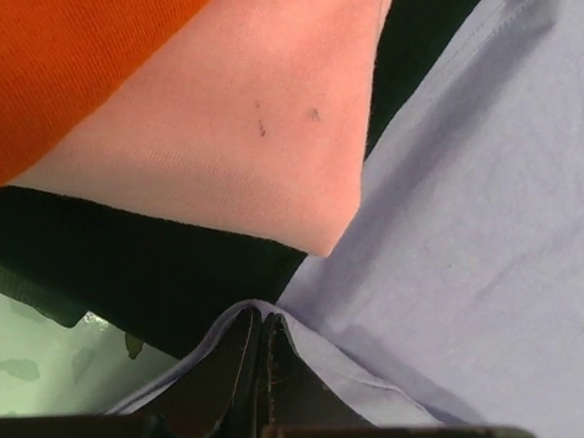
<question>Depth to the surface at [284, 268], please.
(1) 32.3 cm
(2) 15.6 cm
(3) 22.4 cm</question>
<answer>(2)</answer>
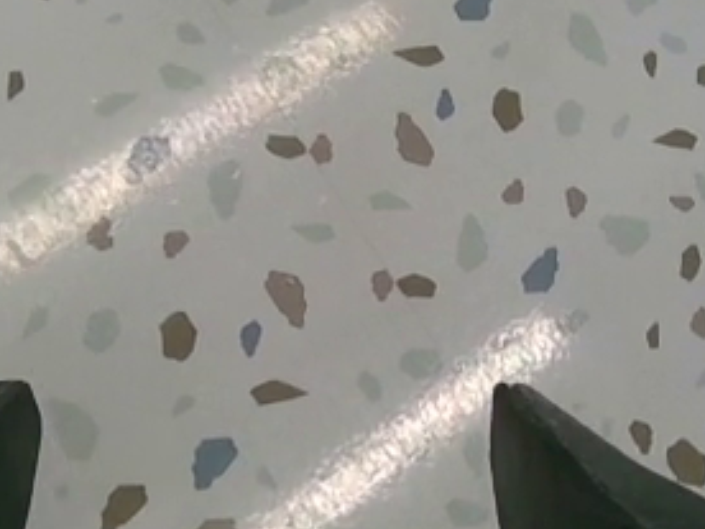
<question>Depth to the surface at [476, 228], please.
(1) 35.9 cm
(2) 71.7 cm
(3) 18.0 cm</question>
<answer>(1)</answer>
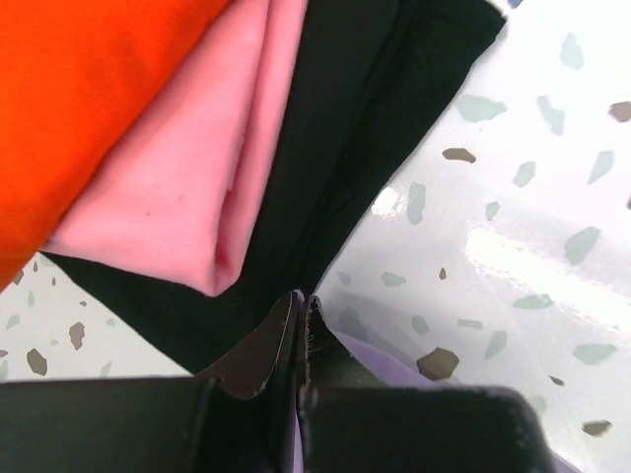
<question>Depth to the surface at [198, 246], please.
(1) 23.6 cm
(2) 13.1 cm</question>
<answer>(2)</answer>
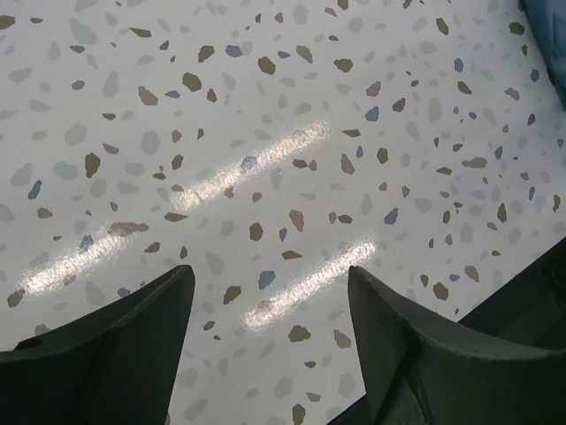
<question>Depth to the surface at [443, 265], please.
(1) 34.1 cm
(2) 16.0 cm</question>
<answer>(1)</answer>
